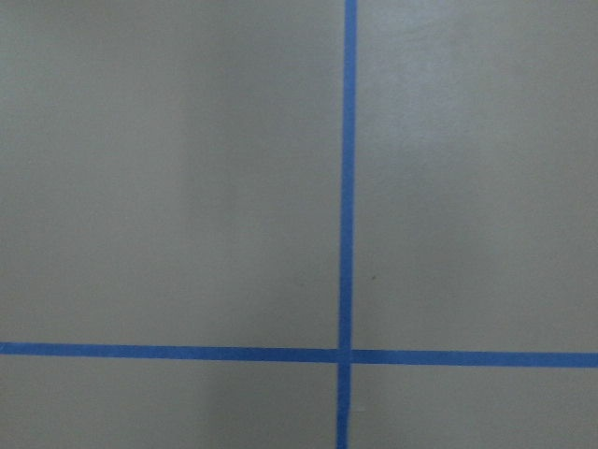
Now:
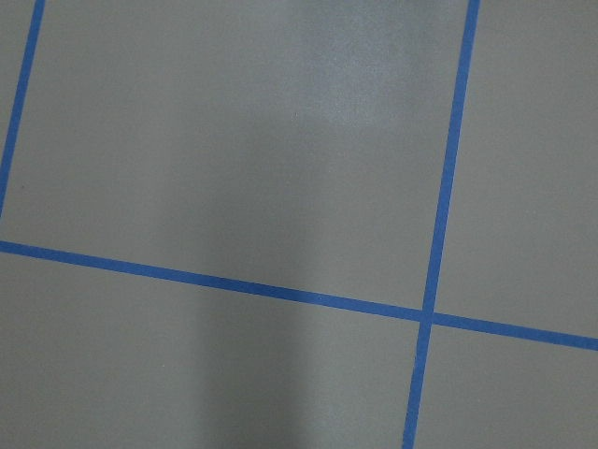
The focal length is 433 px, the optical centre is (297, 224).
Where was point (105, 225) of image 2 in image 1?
[489, 308]
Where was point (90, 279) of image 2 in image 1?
[485, 380]
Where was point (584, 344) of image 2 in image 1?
out of view
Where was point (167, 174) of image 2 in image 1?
[556, 231]
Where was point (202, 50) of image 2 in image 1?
[560, 76]
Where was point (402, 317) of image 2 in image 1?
out of view
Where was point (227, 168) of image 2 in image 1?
out of view
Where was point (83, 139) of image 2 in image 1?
[436, 206]
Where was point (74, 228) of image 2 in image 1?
[449, 318]
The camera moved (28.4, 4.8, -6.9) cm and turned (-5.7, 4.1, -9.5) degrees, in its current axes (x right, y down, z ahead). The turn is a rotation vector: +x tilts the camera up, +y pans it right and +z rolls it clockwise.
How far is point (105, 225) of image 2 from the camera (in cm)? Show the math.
In image 1: (489, 308)
Lens distortion: small
Without the rotation = (489, 308) rotated by (5.7, -4.1, 9.5) degrees = (438, 289)
Shift in x = 438 - 105 = 333 px
Pixels from centre = 438 - 297 = 141 px
Depth = (focal length · move right - pixels from centre · move ahead) / shift = (433 · 28.4 - 141 · (-6.9)) / 333 = (12297.2 - (-972.9)) / 333 = 13270.1 / 333 = 39.9 cm
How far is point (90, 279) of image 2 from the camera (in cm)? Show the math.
In image 1: (485, 380)
Lens distortion: small
Without the rotation = (485, 380) rotated by (5.7, -4.1, 9.5) degrees = (421, 354)
Shift in x = 421 - 90 = 331 px
Pixels from centre = 421 - 297 = 124 px
Depth = (focal length · move right - pixels from centre · move ahead) / shift = (433 · 28.4 - 124 · (-6.9)) / 331 = (12297.2 - (-855.6)) / 331 = 13152.8 / 331 = 39.7 cm
